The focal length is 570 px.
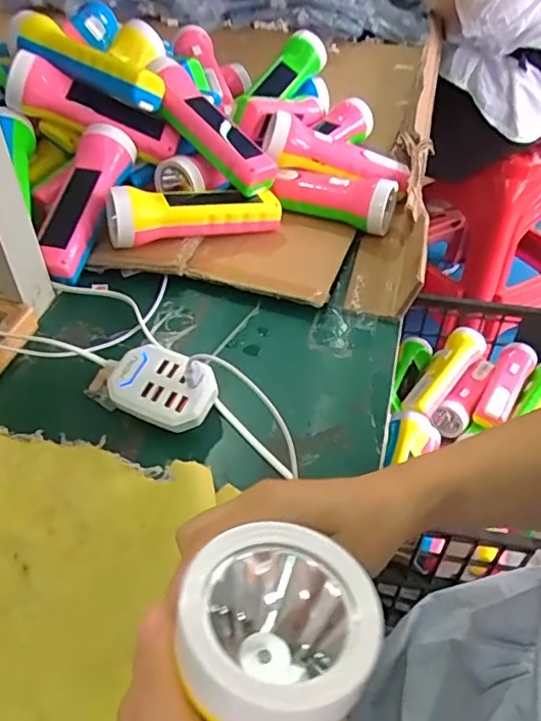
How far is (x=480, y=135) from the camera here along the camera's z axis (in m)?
1.230

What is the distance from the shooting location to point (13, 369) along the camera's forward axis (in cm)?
44.1

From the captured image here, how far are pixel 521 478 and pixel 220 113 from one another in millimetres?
456

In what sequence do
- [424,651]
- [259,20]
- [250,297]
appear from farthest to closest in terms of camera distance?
[259,20], [250,297], [424,651]

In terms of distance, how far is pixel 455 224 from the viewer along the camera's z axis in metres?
1.693

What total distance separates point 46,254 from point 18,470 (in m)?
0.195

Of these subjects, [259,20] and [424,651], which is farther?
[259,20]

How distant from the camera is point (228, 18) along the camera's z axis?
1044 millimetres

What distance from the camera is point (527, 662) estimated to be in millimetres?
335

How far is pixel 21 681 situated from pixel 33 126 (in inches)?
19.69

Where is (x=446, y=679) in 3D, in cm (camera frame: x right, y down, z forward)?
(11.5, 20.8, 37.3)

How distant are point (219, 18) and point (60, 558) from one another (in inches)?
40.41

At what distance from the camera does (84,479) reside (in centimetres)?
37.2

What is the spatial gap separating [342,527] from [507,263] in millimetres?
1233

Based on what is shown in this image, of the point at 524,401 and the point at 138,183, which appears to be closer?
the point at 138,183

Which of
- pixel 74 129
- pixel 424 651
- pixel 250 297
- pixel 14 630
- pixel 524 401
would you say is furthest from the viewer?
pixel 524 401

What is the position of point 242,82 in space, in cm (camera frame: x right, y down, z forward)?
(-3.7, -37.1, 76.4)

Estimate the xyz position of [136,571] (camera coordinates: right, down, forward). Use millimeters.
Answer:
(-76, 119, 323)

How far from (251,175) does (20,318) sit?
0.239 meters

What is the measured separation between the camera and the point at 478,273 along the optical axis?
1.360m

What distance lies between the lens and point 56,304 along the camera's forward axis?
1.622 ft

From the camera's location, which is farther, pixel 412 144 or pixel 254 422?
pixel 412 144

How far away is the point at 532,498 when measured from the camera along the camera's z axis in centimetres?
34.2
